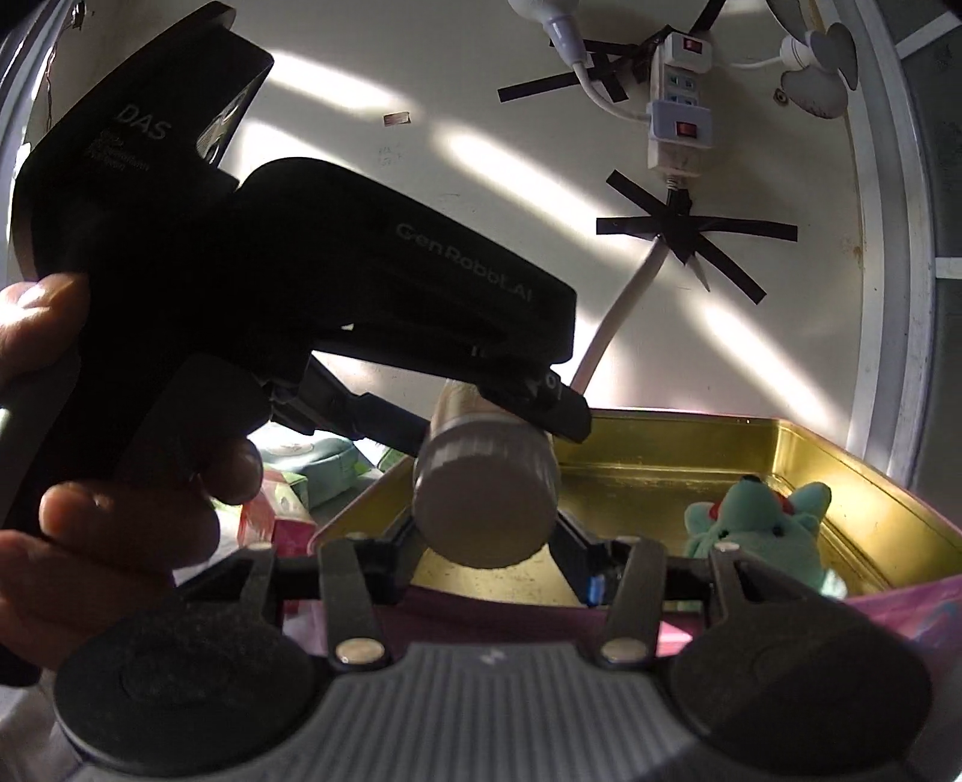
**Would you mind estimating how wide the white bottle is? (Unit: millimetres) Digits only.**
37

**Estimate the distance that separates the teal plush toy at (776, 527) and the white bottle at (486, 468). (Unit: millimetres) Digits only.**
163

